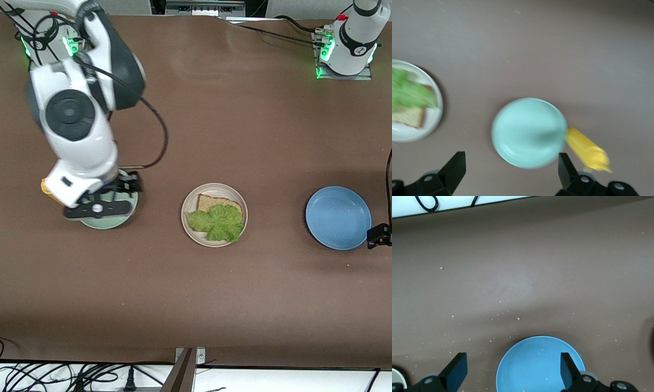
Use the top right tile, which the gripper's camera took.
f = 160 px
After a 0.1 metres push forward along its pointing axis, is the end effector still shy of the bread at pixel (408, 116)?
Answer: Yep
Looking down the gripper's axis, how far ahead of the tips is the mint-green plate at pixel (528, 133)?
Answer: Still 28.0 centimetres.
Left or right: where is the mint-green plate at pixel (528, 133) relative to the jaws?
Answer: Should be right.
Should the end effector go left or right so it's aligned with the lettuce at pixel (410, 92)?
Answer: Left, no doubt.
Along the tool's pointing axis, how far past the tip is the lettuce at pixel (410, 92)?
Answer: 22.3 centimetres from the fingertips.
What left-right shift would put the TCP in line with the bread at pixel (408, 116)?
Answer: That's 28.0 centimetres to the left.
